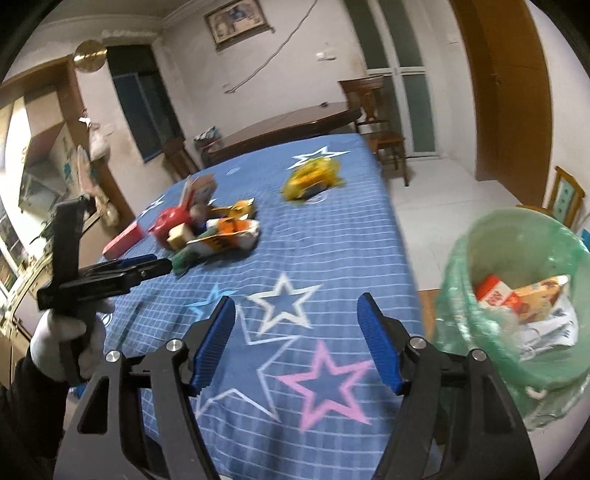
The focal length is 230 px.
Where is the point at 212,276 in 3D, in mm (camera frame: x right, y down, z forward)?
(-110, 39, 274)

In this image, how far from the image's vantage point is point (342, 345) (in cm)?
16.0

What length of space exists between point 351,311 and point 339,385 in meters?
0.065

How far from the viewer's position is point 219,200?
484mm

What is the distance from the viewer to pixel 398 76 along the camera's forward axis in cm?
156.8

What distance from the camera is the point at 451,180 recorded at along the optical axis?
1.562 m

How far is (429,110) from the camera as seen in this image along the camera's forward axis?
1.698 metres

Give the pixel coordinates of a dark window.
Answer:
(142, 107)

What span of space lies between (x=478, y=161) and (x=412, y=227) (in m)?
1.006

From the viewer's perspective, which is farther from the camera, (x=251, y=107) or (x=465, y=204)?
(x=251, y=107)

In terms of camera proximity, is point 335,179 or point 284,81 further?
point 284,81

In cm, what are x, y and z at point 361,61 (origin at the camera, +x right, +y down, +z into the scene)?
(57.6, -169.1, 150.5)

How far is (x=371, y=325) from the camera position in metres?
0.095

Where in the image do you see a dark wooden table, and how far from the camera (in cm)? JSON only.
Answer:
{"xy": [284, 129], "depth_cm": 102.3}

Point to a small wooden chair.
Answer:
(564, 199)

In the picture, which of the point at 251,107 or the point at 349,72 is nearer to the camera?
the point at 349,72

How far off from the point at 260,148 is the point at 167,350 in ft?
3.898

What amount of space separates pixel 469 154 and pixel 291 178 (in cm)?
204.9

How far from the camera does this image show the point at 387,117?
5.721 ft

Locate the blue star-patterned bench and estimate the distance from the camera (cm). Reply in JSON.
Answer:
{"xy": [332, 236], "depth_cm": 26.7}

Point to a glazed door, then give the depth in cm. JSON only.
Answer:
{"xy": [403, 77], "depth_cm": 155.4}

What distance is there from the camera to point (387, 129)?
1808mm
